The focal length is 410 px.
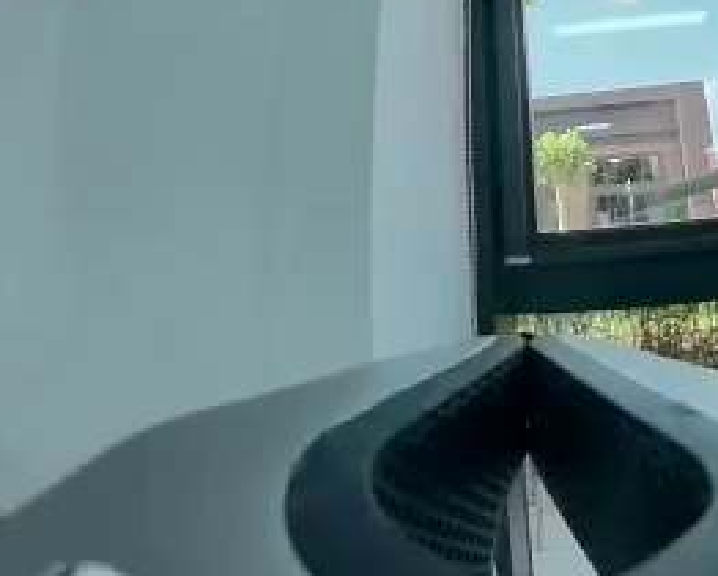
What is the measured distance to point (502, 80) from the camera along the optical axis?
0.481m

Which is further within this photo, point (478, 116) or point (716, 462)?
point (478, 116)

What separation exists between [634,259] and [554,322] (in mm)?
131

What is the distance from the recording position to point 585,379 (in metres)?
0.081

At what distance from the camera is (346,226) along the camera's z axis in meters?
0.313

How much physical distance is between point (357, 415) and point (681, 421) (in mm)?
57

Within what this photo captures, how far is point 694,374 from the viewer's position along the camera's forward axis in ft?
0.229

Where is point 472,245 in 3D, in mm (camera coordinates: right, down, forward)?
(135, -48, 499)

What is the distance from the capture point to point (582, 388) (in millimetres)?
81

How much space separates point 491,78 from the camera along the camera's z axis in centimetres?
48.4

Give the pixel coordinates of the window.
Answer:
(716,75)

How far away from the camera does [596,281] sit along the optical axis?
46.7 centimetres

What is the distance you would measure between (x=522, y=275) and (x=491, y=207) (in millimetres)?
97

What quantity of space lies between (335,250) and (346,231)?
0.053 feet

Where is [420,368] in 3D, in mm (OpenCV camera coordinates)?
(13, 18, 98)

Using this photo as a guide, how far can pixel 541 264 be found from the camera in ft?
1.613

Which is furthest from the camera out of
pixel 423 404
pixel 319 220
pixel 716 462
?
pixel 319 220
